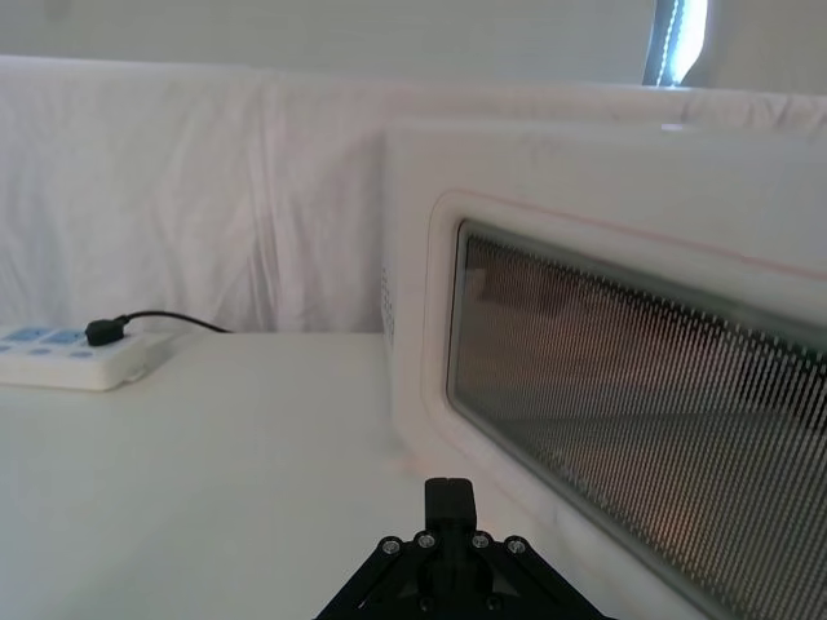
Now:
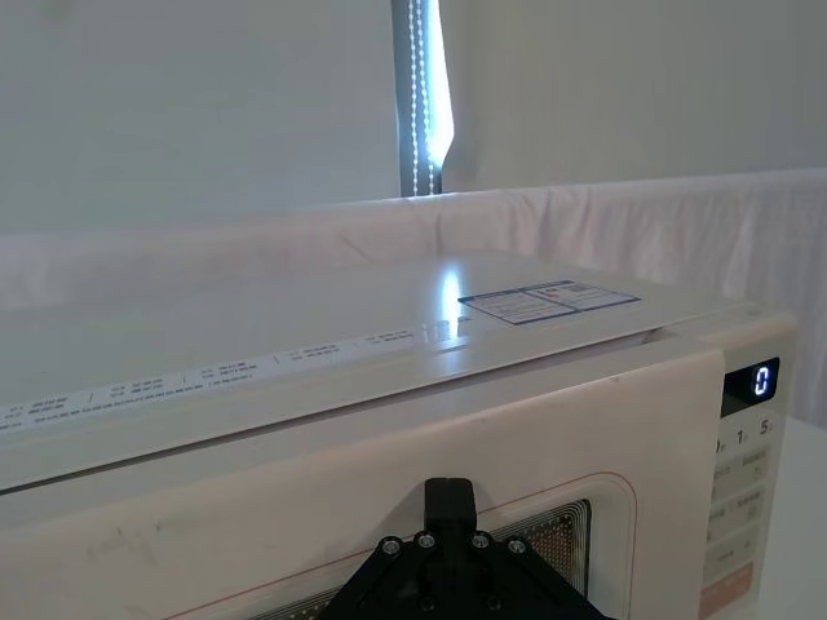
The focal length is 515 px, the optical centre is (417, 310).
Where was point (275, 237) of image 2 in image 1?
[563, 98]
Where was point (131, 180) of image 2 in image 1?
[437, 60]
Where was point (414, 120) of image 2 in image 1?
[669, 33]
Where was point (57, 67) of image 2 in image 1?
out of view
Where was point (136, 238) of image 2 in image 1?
[474, 84]
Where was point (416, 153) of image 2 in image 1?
[662, 64]
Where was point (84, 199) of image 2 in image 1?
[404, 71]
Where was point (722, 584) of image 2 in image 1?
out of view
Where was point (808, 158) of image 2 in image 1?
out of view
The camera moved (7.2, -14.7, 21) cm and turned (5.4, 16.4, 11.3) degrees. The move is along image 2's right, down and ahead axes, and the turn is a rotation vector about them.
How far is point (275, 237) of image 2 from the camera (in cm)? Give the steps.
Match in image 1: (563, 98)
Lens distortion: small
With the camera's turn undone = (563, 98) rotated by (-5.4, -16.4, -11.3) degrees = (374, 149)
Parallax in x = 374 - 275 = 99 px
Pixels from centre = 374 - 417 = -43 px
Depth = (focal length · move right - pixels from centre · move ahead) / parallax = (515 · 7.2 - (-43) · 21) / 99 = (3708 - (-903)) / 99 = 4611 / 99 = 46.6 cm
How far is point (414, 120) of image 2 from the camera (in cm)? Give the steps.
Match in image 1: (669, 33)
Lens distortion: small
With the camera's turn undone = (669, 33) rotated by (-5.4, -16.4, -11.3) degrees = (453, 86)
Parallax in x = 453 - 414 = 39 px
Pixels from centre = 453 - 417 = 36 px
Depth = (focal length · move right - pixels from centre · move ahead) / parallax = (515 · 7.2 - 36 · 21) / 39 = (3708 - 756) / 39 = 2952 / 39 = 75.7 cm
